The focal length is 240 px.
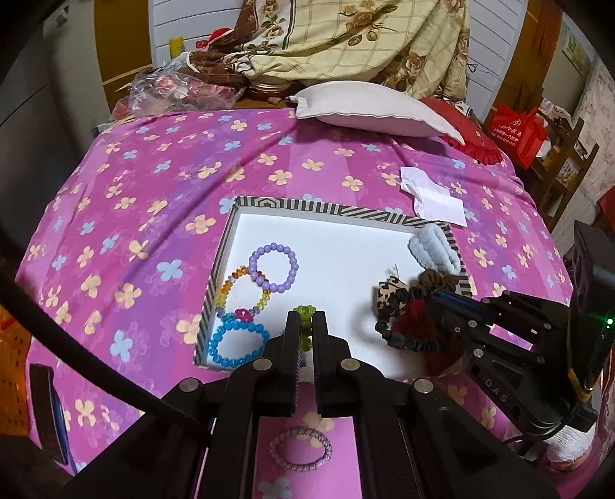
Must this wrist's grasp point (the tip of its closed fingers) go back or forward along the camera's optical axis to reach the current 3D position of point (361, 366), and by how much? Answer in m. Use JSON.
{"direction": "back", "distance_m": 0.053}

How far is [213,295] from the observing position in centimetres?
24.8

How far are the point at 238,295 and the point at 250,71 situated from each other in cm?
73.1

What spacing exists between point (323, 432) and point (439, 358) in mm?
163

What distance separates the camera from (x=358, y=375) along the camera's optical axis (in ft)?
0.239

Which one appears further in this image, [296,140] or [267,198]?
[296,140]

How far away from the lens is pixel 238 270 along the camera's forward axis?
0.285 m

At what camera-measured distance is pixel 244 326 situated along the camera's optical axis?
251 millimetres

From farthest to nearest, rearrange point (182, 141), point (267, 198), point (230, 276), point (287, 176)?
point (182, 141), point (287, 176), point (267, 198), point (230, 276)

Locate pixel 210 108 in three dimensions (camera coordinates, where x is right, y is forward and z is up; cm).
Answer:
(-30.2, 58.4, 46.4)

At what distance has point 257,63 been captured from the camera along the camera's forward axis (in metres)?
0.565

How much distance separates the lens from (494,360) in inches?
4.02

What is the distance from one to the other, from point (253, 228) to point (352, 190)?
7.40 inches

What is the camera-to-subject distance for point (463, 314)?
0.146 m

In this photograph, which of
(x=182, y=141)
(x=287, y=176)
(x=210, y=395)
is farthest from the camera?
(x=182, y=141)

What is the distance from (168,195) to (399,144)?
538 millimetres

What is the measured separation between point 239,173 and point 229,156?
58mm

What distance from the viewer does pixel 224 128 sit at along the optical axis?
1.562 ft

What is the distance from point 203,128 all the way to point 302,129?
249mm

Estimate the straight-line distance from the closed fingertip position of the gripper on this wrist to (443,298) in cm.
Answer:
11.8

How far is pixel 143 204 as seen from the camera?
0.340m

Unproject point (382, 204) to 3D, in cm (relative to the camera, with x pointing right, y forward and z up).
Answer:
(13.0, 39.2, 9.4)

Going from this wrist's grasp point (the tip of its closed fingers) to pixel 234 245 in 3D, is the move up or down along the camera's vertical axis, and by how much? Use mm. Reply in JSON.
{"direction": "up", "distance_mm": 51}

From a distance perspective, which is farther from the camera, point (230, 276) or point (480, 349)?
point (230, 276)

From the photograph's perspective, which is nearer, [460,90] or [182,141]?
[182,141]

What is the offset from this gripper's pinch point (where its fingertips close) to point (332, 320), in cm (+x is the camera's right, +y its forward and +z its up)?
(2.9, 13.8, -3.9)

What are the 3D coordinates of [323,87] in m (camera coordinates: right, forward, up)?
(0.036, 0.448, 0.400)
